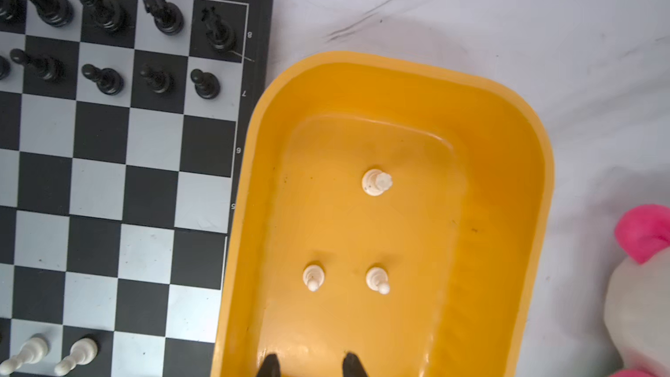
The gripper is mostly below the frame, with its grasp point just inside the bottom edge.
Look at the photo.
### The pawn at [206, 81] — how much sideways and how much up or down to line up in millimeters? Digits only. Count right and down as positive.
-60, -68

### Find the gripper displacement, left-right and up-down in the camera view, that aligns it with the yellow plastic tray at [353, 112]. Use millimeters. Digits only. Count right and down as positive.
34, -47

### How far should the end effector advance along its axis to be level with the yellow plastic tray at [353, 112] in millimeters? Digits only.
153

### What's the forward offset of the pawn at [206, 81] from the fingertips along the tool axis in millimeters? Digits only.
131

